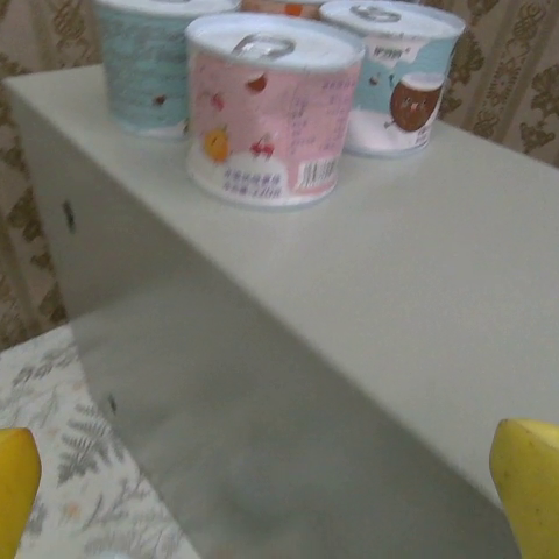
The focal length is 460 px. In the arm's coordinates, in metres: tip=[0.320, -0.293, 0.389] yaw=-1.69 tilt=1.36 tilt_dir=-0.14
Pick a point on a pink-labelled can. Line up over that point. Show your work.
Pink-labelled can: at (273, 78)
Going straight down, the gripper lands at: (257, 495)
Gap right in the image ~ 0.002 m
Gap up in the image ~ 0.123 m
Image right, in the arm's axes = (cos(yaw), sin(yaw)) = (cos(-1.69), sin(-1.69)) = (-0.119, -0.993)
Image up, in the arm's axes = (-sin(yaw), cos(yaw)) = (0.993, -0.119)
Move = gap right * image right + gap up * image up = 0.002 * (-0.119, -0.993) + 0.123 * (0.993, -0.119) = (0.122, -0.017) m
Target = tip + move = (0.320, -0.293) + (0.122, -0.017) = (0.442, -0.310) m
Distance to move = sqrt(0.122**2 + (-0.017)**2) = 0.123 m
Lined up before the move (within 0.02 m)? 0.123 >= 0.02, so no
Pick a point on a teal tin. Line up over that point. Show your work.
Teal tin: at (143, 43)
Going straight down, the gripper lands at: (257, 495)
Gap right in the image ~ -0.058 m
Gap up in the image ~ 0.186 m
Image right, in the arm's axes = (cos(yaw), sin(yaw)) = (cos(-1.69), sin(-1.69)) = (-0.119, -0.993)
Image up, in the arm's axes = (-sin(yaw), cos(yaw)) = (0.993, -0.119)
Move = gap right * image right + gap up * image up = -0.058 * (-0.119, -0.993) + 0.186 * (0.993, -0.119) = (0.192, 0.035) m
Target = tip + move = (0.320, -0.293) + (0.192, 0.035) = (0.512, -0.258) m
Distance to move = sqrt(0.192**2 + 0.035**2) = 0.195 m
Lined up before the move (within 0.02 m)? 0.195 >= 0.02, so no
